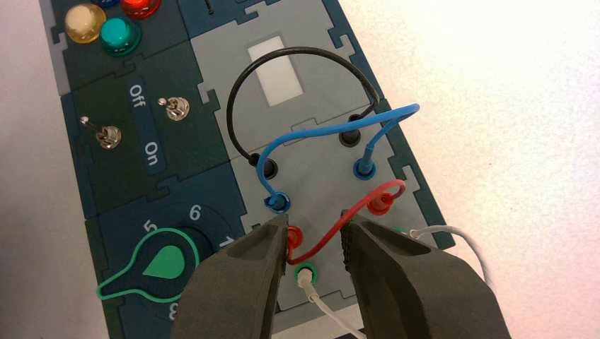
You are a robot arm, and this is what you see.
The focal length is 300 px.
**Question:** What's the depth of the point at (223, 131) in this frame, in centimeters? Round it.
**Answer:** 20

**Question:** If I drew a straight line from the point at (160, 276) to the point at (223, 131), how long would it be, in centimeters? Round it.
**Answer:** 10

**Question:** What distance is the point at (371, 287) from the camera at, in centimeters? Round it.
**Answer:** 11

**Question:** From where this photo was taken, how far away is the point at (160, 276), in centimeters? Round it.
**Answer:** 17

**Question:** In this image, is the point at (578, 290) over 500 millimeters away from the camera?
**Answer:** no

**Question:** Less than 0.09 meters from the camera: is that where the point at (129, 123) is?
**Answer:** no

